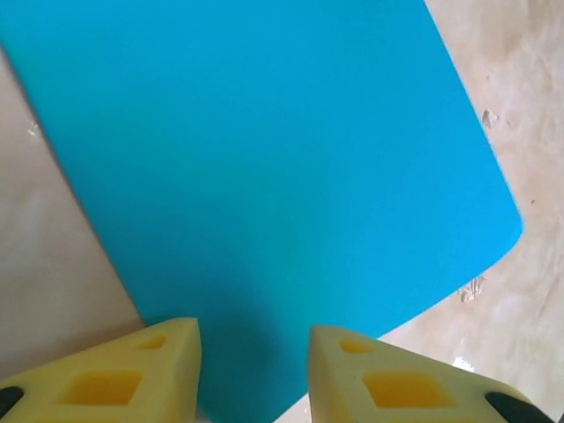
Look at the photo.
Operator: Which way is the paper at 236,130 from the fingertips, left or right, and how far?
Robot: Left: 0.004 m
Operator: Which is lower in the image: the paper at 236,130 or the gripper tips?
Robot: The gripper tips
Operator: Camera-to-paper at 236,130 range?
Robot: About 0.098 m
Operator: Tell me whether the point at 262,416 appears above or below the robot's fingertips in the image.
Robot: Below
